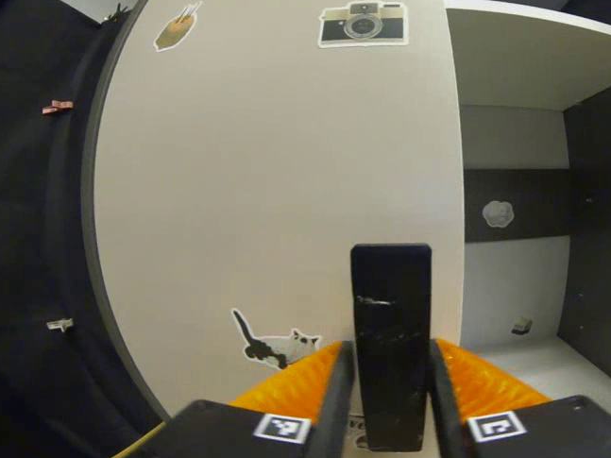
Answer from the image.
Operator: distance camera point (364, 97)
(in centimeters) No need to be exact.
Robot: 13
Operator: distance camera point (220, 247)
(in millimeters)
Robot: 166
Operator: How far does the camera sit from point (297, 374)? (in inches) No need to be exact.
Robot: 4
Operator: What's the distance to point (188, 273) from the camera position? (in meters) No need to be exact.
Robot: 0.18
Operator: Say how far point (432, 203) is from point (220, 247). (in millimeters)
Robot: 115
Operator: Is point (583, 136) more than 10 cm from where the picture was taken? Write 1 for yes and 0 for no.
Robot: 1
